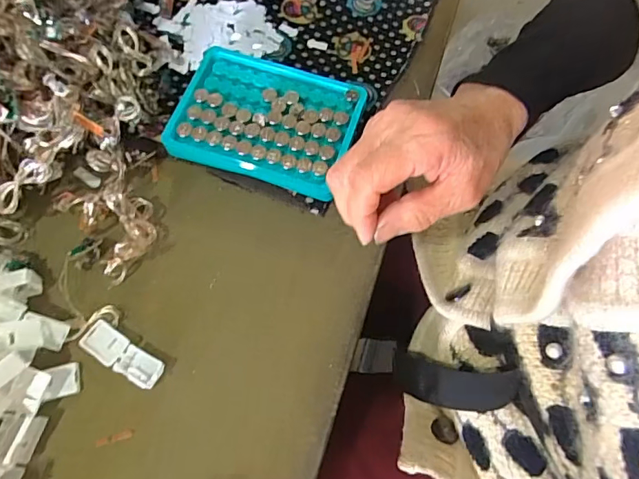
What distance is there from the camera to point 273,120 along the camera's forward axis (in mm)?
353

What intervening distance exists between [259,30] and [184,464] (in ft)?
1.127

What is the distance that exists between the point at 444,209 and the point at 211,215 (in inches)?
7.04

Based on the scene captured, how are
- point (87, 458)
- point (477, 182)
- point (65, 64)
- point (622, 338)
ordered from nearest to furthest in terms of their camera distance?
point (622, 338)
point (477, 182)
point (87, 458)
point (65, 64)

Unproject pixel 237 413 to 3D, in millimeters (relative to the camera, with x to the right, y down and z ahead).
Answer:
(-53, 112, 306)

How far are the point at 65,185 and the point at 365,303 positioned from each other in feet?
0.793

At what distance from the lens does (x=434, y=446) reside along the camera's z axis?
33.9 cm

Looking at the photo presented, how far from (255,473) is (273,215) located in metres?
0.175

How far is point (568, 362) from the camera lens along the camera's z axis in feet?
0.763

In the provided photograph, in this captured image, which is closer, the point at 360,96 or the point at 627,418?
the point at 627,418

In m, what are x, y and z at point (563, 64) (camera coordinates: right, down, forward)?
(0.179, -0.129, 0.340)

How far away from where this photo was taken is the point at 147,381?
307mm

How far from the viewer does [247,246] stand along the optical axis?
0.352 meters

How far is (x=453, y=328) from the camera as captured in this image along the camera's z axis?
33.8 centimetres

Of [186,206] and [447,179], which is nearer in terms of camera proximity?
[447,179]

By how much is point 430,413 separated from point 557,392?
5.57 inches

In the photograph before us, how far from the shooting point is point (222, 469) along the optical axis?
0.294 m

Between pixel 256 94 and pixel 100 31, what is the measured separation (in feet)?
0.434

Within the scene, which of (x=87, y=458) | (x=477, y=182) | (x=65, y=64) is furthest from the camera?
(x=65, y=64)

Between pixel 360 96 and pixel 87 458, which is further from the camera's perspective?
pixel 360 96

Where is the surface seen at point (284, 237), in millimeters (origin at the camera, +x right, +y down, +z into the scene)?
(-26, -2, 353)

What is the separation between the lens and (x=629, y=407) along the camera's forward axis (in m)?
0.181

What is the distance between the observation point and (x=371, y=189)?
247mm
